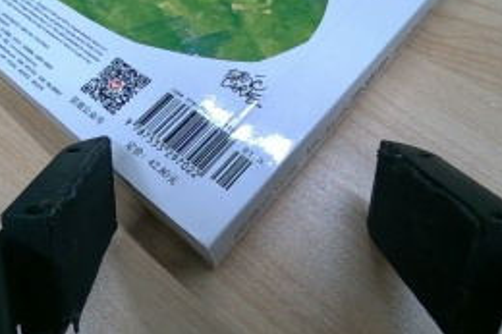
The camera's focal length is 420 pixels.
Input: Would you be wrong to say the QR code near <118, 82> is in neither the centre nor the left of the picture? Answer in JSON.
Output: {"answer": "yes"}
Input: If this photo were flipped vertically, top to bottom, would the book near <195, 39> be on the left or right side of the QR code near <118, 82>? Answer in JSON.
Output: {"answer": "right"}
